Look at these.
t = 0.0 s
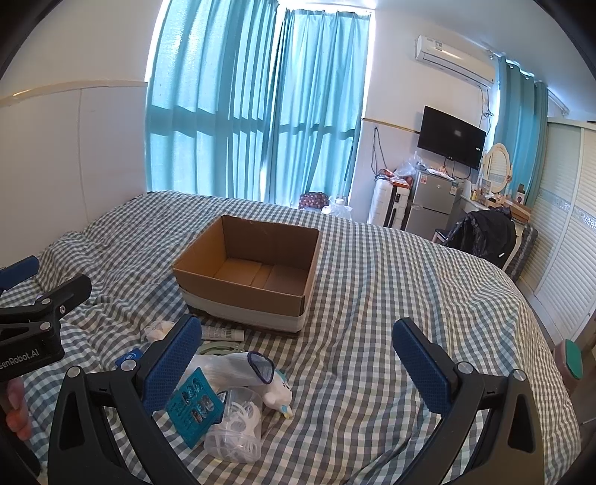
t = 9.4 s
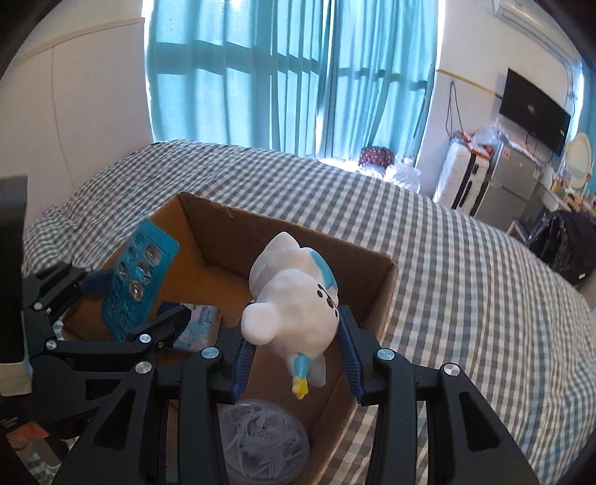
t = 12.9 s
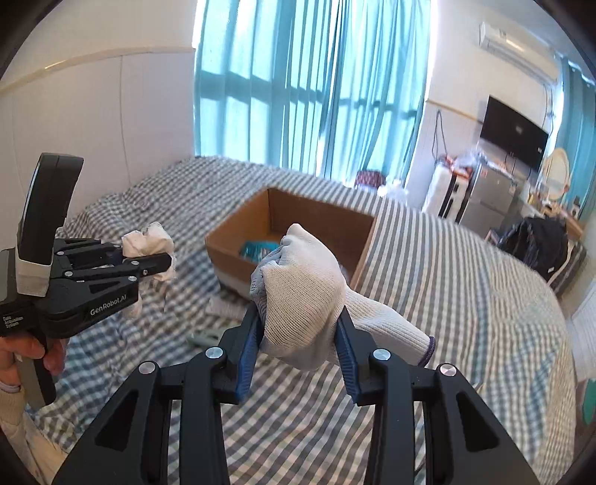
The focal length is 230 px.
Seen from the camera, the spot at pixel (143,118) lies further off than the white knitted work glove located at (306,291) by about 18.4 in.
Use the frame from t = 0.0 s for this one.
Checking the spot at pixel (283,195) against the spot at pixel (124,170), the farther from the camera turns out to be the spot at pixel (283,195).
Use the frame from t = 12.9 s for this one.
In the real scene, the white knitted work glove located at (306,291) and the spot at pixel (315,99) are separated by 85.0 in, point to point.
